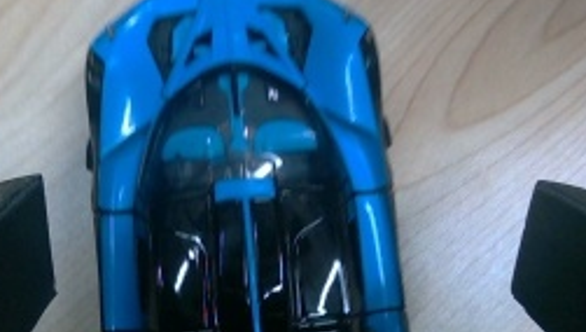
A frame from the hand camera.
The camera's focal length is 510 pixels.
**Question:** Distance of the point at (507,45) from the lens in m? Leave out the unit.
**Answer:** 0.150

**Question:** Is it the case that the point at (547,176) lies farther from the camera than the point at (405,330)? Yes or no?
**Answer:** yes

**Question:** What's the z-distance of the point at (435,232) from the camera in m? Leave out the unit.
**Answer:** 0.134

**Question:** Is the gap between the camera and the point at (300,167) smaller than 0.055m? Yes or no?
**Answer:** no

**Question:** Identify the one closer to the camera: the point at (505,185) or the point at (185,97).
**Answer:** point at (185,97)

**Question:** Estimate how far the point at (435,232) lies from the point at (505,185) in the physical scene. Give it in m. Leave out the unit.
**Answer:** 0.023

